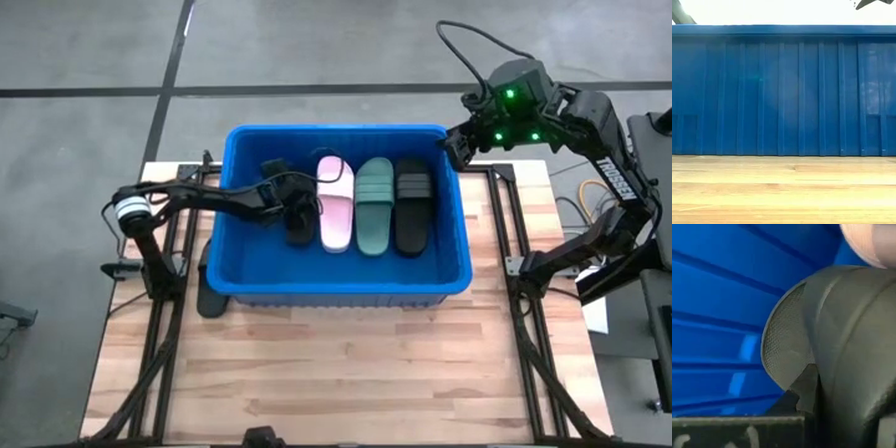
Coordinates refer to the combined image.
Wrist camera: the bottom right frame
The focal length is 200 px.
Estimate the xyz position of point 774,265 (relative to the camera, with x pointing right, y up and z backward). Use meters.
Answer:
(-0.006, 0.050, -0.143)

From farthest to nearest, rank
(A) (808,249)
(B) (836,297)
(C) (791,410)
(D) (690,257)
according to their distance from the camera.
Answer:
(A) (808,249)
(D) (690,257)
(B) (836,297)
(C) (791,410)

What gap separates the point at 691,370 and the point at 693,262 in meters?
0.07

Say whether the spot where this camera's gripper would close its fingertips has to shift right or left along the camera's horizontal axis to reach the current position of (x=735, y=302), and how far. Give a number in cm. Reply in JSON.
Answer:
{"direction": "left", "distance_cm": 5.2}

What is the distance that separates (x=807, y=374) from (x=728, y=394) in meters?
0.10

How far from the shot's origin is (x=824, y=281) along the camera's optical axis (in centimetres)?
10.2

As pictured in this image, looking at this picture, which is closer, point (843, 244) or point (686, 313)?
point (686, 313)

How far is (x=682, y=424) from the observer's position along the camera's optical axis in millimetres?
36

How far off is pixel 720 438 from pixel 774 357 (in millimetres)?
101

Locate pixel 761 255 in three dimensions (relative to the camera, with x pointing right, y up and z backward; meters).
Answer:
(-0.015, 0.053, -0.135)

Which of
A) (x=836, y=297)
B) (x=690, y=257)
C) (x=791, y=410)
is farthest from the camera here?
(x=690, y=257)

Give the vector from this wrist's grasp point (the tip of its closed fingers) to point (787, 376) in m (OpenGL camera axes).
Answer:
(-0.017, -0.007, -0.027)

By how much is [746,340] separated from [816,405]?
0.324 ft

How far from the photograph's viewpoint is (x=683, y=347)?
5.13 inches

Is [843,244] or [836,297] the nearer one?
[836,297]

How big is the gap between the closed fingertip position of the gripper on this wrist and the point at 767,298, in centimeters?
7.1

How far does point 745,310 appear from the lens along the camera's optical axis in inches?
5.68

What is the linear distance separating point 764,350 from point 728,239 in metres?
0.07

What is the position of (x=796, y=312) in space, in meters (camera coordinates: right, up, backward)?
(0.008, 0.015, -0.129)

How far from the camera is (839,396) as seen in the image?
0.223 feet

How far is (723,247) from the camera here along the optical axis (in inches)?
4.76

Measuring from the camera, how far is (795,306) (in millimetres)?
129

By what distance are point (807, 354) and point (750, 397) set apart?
2.93 inches

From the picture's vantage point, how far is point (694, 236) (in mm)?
111

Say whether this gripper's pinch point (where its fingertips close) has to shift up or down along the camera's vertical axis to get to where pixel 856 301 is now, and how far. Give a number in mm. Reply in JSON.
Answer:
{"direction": "up", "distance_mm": 33}

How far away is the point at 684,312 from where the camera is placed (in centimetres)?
12.3
